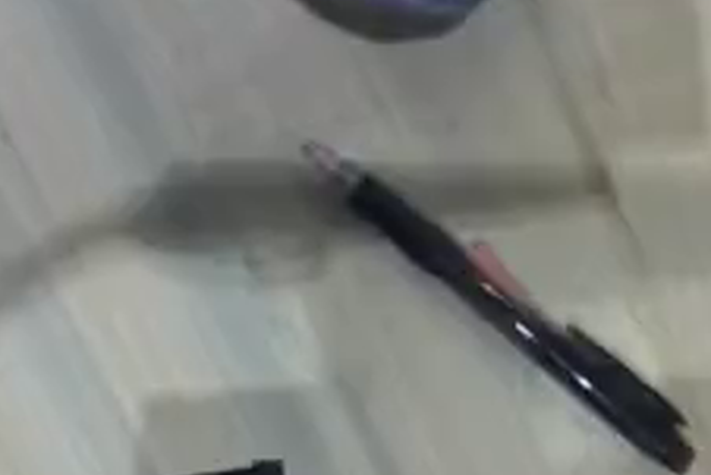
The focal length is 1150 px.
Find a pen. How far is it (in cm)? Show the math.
Pixel: (517, 316)
Opposite edges: (316, 144), (693, 458)
Apparent size = √((693 - 316)² + (458 - 144)²) = 491 px
Actual size ≈ 14.3 cm
Depth = focal length · actual size / apparent size = 1150 · 14.3 / 491 = 33.5 cm
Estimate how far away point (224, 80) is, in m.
0.30
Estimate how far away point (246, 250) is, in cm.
31.6
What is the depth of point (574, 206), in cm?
32.9
